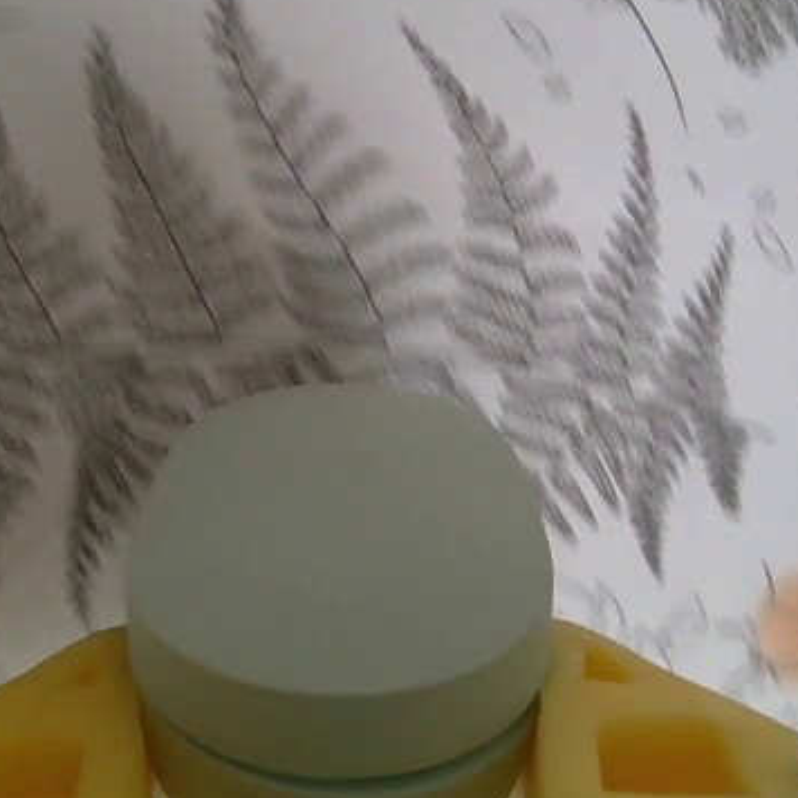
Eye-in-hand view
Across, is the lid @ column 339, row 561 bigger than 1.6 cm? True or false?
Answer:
true
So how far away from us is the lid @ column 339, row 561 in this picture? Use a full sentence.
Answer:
The z-distance from the camera to the lid @ column 339, row 561 is 3.0 in.
